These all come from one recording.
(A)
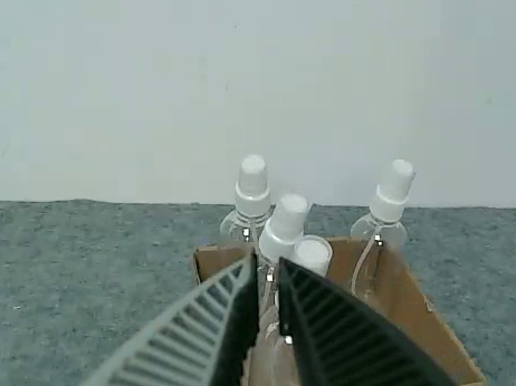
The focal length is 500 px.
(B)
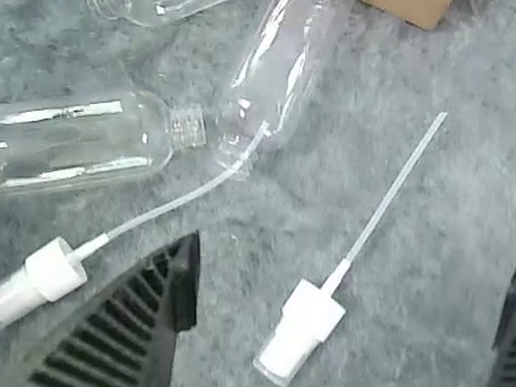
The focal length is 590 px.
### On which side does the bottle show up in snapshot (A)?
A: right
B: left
A: right

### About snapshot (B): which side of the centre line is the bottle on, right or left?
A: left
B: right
A: left

